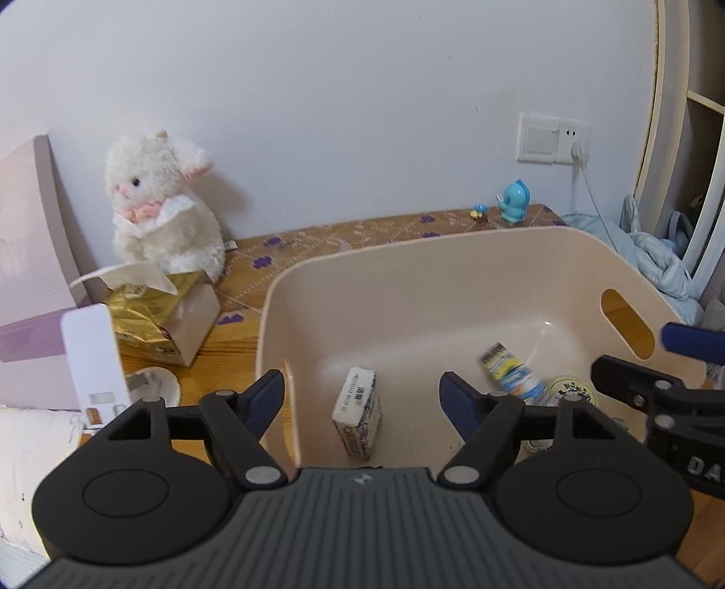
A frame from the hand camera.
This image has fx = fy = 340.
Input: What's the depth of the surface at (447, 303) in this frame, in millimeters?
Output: 305 mm
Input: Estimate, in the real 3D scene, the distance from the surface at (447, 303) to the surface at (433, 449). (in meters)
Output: 0.131 m
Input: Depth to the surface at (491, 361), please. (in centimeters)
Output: 28.4 cm
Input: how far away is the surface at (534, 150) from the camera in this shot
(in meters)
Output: 0.504 m
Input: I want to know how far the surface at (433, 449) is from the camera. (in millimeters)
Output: 248 mm
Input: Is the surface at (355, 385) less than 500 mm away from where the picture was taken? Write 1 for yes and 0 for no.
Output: 1
